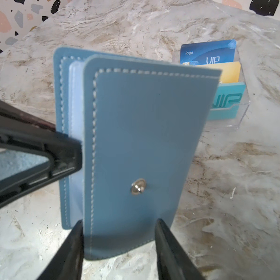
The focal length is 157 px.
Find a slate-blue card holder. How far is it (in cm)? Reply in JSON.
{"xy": [137, 145], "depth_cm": 7.1}
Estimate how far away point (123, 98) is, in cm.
6.0
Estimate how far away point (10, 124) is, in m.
0.07
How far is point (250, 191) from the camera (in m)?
0.23
